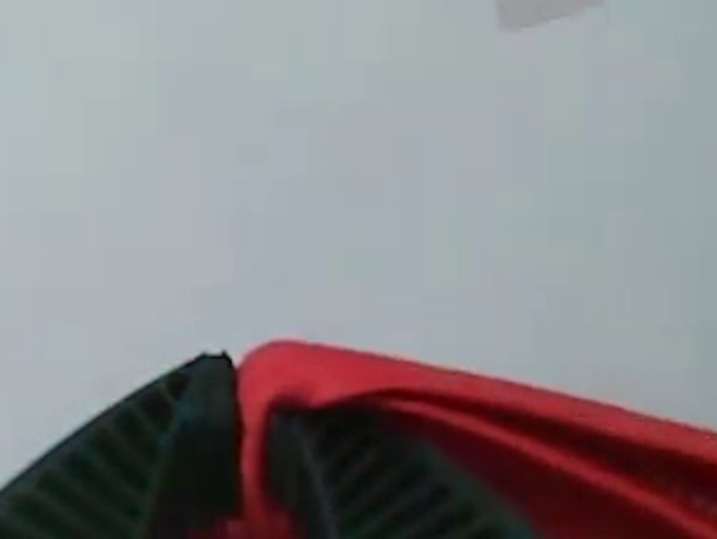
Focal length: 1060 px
Question: Looking at this photo, what's the depth of the spot at pixel (289, 153)? Use centimetres.
Answer: 49.1 centimetres

Question: The spot at pixel (202, 214) — depth? Use centimetres.
Answer: 48.4 centimetres

Question: How much farther than the spot at pixel (415, 490) is the spot at pixel (622, 172) from the camera? Use centimetres.
Answer: 43.4 centimetres

Question: distance from camera to the spot at pixel (265, 308)? Use centimetres.
Answer: 51.1 centimetres

Question: If you measured from the camera, would the spot at pixel (57, 80) or the spot at pixel (78, 507) be closer?
Answer: the spot at pixel (78, 507)

Question: Estimate how far the spot at pixel (202, 214) lies from the spot at pixel (415, 490) in the physical scene. Use centimetres.
Answer: 38.5 centimetres

